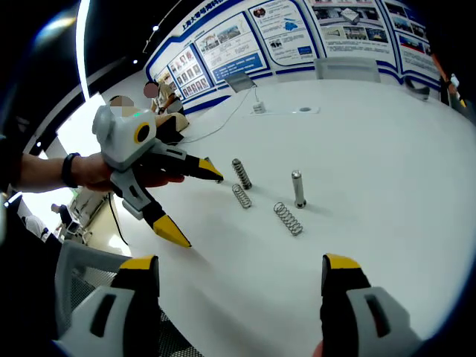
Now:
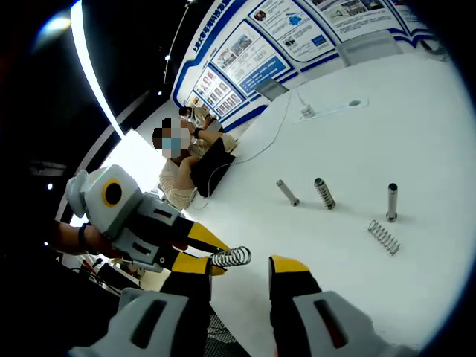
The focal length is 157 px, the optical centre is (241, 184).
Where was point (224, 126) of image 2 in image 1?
[185, 107]
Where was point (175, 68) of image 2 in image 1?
[158, 40]
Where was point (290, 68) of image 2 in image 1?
[266, 67]
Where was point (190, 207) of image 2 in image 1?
hidden
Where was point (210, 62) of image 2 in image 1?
[193, 42]
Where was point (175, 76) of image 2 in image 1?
[155, 48]
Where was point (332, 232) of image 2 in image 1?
[243, 208]
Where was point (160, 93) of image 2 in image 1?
[135, 61]
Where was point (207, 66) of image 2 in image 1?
[188, 46]
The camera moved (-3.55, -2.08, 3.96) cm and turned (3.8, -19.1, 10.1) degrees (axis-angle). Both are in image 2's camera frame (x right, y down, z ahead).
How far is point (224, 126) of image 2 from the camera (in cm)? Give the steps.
Match in image 1: (185, 107)
Lens distortion: too large to triangulate
Estimated depth ≈ 382.6 cm
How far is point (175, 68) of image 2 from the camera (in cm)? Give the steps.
Match in image 1: (158, 40)
Lens distortion: too large to triangulate
Estimated depth ≈ 275.6 cm
